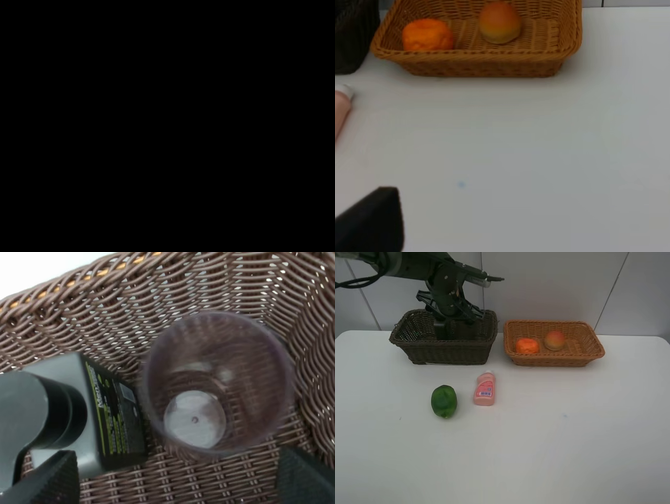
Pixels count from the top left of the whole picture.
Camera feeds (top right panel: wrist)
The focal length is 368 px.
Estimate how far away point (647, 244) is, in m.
0.369
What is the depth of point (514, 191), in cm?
41.9
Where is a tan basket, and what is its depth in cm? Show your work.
Location: (476, 64)
Edges: (377, 31), (582, 27)
Apparent size = sqrt((582 - 377)^2 + (31 - 27)^2) = 205 px
Real size ≈ 29.0 cm
Depth = focal length * real size / apparent size = 368 * 29.0 / 205 = 52.1 cm
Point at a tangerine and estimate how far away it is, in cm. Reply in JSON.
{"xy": [427, 34], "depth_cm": 51.6}
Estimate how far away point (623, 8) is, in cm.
64.8
